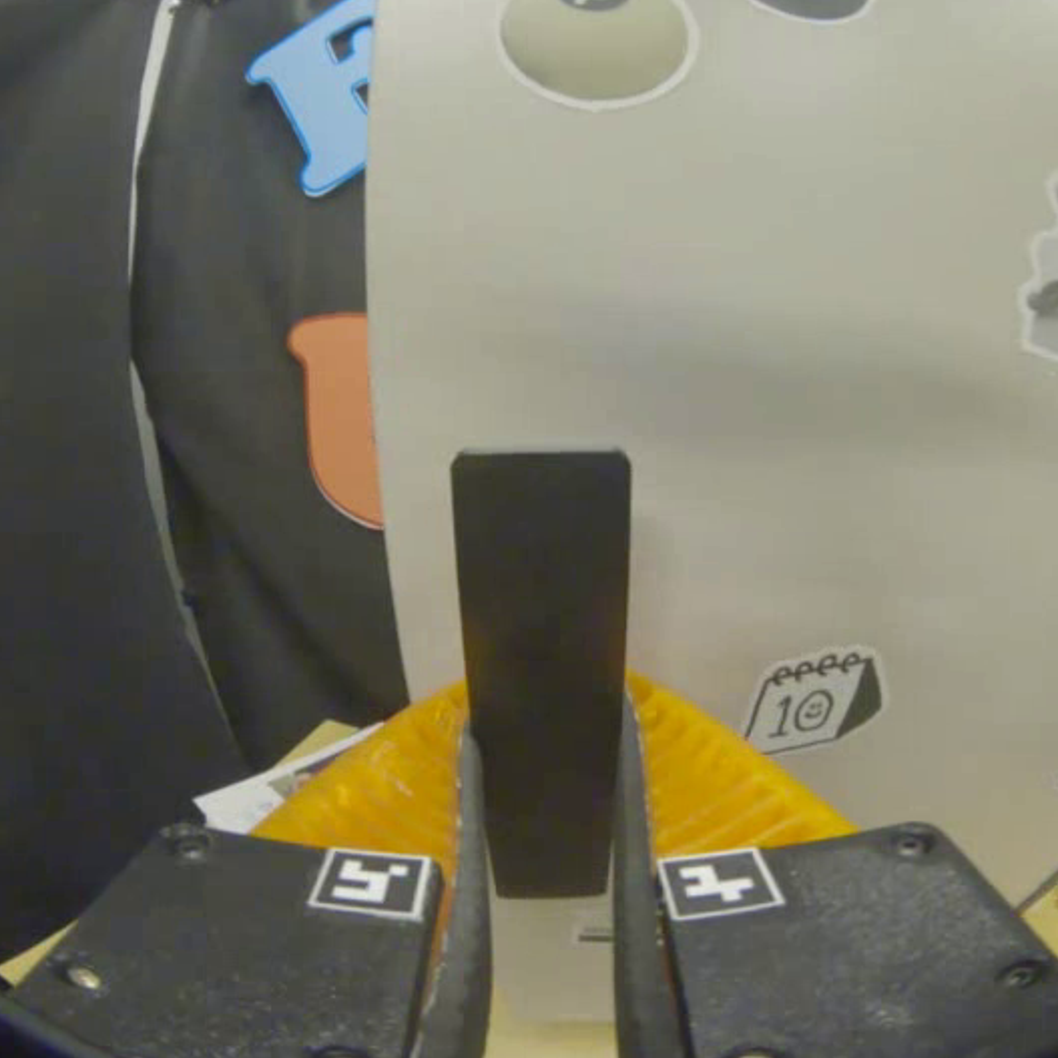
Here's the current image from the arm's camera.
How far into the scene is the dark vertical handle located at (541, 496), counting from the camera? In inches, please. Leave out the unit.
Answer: 4.3
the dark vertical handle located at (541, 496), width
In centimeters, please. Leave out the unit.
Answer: 2.9
